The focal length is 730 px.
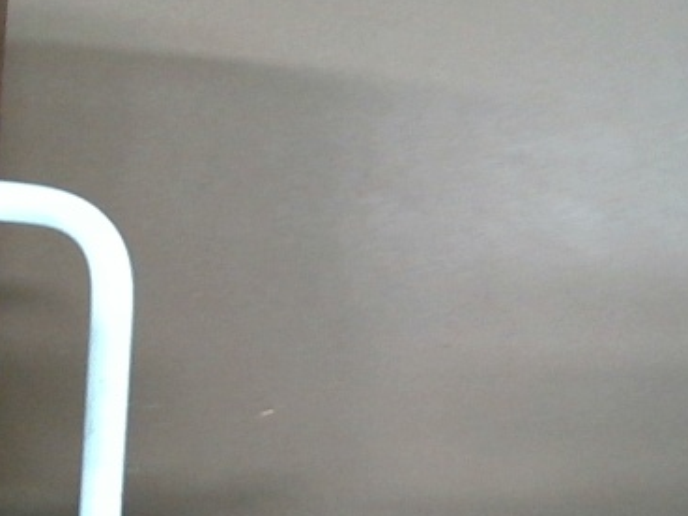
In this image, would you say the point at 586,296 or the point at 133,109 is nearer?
the point at 133,109

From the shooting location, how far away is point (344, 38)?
289 mm

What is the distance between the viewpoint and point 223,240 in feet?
0.919

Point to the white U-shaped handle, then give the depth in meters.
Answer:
(100,455), 0.128 meters

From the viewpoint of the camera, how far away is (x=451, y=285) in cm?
29.3

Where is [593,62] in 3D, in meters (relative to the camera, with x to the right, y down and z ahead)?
(0.104, -0.081, 0.304)

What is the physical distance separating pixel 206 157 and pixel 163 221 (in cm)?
2.9

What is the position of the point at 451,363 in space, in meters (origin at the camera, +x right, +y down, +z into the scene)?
(0.044, 0.043, 0.292)

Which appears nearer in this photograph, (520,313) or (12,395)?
(12,395)

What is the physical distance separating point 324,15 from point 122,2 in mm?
77

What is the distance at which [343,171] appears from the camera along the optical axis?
0.288 metres

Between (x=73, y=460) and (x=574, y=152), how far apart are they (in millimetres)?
234

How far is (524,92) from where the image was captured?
299 mm

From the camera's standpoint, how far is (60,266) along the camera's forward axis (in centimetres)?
27.1

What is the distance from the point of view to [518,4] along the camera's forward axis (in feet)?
0.985

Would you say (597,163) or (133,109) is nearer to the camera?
(133,109)

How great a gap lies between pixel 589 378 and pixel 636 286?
44mm

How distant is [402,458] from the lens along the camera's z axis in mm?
288
